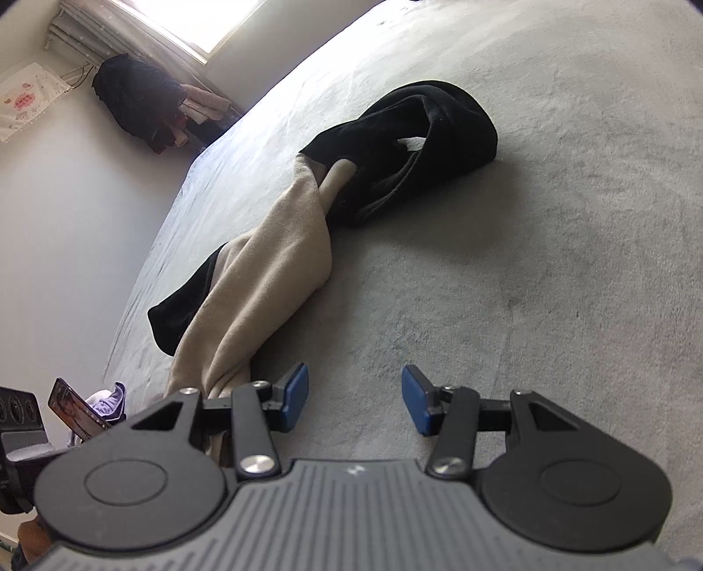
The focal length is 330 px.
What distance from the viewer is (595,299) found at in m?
0.124

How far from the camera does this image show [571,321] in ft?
0.420

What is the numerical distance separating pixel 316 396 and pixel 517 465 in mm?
177

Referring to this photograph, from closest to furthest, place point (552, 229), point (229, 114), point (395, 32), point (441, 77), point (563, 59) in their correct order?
point (552, 229) → point (563, 59) → point (441, 77) → point (395, 32) → point (229, 114)

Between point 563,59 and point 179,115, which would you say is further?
point 179,115

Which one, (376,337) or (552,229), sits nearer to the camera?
(552,229)

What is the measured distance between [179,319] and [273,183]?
25.7cm

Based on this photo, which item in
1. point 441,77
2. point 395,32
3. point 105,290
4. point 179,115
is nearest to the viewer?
point 441,77

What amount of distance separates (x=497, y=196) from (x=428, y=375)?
0.396ft

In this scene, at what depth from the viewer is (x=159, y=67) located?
159.9 cm

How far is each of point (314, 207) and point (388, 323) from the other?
0.117 metres

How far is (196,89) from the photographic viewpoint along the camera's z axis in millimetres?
1954

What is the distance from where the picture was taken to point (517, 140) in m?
0.200

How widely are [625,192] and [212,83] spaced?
9.378ft

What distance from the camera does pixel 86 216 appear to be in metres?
1.458

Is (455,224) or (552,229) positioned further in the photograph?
(455,224)

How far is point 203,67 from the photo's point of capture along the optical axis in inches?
76.90

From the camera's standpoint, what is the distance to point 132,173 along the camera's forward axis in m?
1.831

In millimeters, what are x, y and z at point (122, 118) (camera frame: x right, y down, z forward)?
(-1696, -1257, 1683)

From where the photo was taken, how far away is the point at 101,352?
4.508 feet

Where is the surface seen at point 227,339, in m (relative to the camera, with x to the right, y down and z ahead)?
(-0.097, 0.037, 0.235)

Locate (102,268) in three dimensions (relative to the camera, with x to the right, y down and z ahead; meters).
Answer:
(-1.487, -0.132, 1.503)

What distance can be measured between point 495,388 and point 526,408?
6.8 centimetres
